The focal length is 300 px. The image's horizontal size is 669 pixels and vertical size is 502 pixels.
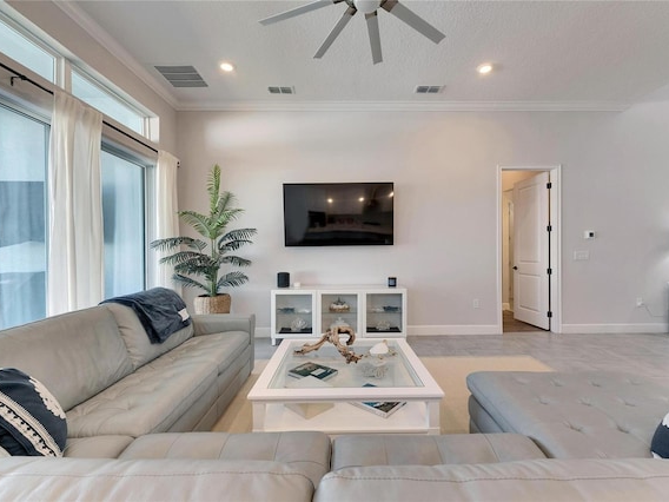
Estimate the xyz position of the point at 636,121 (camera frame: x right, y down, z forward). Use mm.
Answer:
(3991, -1699, 3836)

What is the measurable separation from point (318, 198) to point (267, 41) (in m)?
1.72

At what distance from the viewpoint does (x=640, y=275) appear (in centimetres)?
385

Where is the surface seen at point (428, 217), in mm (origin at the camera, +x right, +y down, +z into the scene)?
(1251, -444, 3943)

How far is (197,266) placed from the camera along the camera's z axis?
134 inches

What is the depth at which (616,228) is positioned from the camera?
3.87 m

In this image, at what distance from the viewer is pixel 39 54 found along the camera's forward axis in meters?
2.27

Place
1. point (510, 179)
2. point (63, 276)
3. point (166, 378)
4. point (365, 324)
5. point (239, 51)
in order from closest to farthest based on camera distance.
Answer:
1. point (166, 378)
2. point (63, 276)
3. point (239, 51)
4. point (365, 324)
5. point (510, 179)

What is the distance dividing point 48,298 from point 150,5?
2298mm

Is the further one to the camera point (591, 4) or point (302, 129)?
point (302, 129)

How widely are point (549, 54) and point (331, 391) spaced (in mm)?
3595

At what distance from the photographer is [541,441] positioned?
1.12 m

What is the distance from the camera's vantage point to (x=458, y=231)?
3.94m

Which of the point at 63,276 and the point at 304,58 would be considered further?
the point at 304,58

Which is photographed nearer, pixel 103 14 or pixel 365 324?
pixel 103 14

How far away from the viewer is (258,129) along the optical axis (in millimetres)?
3940

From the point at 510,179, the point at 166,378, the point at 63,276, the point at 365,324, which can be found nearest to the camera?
the point at 166,378

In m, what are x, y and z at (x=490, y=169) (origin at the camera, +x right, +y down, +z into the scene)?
(2.08, -1.08, 3.91)

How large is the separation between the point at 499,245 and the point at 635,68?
2.24m

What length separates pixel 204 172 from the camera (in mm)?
3986

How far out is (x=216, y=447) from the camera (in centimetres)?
109

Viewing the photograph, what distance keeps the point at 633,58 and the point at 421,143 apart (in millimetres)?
2144

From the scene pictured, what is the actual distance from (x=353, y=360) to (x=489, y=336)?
8.61 ft
